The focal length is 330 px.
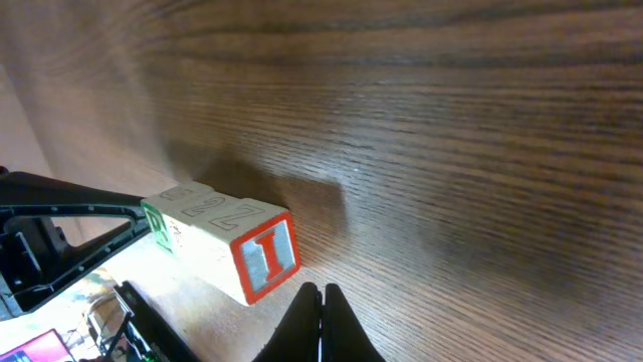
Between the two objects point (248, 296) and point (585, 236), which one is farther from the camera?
point (248, 296)

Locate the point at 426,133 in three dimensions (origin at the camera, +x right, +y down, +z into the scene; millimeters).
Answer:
(27, -12, 82)

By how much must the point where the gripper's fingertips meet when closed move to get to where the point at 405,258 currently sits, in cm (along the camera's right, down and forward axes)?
(2.7, -1.0, 0.6)

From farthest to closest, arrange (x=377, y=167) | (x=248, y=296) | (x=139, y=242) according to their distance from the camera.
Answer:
(x=139, y=242)
(x=248, y=296)
(x=377, y=167)

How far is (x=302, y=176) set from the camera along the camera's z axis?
4.80 inches

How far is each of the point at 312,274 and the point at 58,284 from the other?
0.460 feet

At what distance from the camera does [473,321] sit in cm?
9.2

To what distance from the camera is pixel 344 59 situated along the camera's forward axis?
0.091 m

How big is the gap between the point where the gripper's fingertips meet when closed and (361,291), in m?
0.032

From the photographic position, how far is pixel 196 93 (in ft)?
0.511

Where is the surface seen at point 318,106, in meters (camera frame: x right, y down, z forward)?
(0.000, -0.023, 0.104)

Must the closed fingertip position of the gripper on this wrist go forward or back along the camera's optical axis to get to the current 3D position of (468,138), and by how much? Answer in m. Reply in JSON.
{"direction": "back", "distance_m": 0.020}

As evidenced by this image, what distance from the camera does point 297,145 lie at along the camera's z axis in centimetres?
11.7

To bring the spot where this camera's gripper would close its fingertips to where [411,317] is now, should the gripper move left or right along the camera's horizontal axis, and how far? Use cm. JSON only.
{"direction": "right", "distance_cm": 3.1}

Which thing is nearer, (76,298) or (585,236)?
(585,236)

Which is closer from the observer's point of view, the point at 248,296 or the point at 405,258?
the point at 405,258

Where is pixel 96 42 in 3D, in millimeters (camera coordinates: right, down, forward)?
(-158, -97, 229)

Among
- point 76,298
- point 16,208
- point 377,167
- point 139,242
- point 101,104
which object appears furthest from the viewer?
point 76,298

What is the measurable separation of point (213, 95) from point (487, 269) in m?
0.126

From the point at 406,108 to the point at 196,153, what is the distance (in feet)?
0.427

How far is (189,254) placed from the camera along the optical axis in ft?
0.482

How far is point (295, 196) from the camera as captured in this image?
0.129 m

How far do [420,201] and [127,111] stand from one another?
0.228 metres

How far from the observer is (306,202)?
4.94 inches

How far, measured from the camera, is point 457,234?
8.6 centimetres

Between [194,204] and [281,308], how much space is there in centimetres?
7.1
